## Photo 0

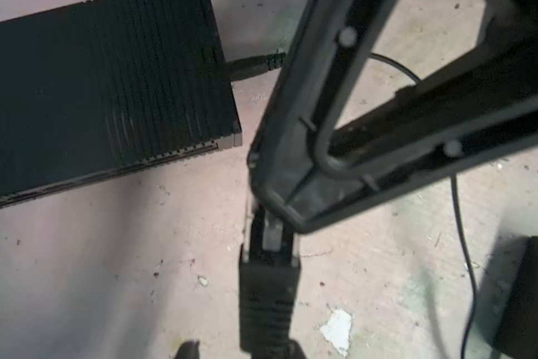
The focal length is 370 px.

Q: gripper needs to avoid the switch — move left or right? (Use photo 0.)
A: right
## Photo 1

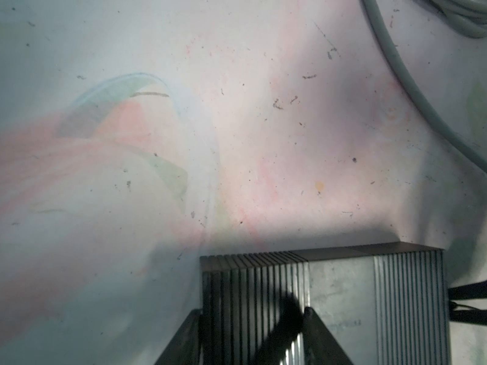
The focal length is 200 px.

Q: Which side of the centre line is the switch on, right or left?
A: right
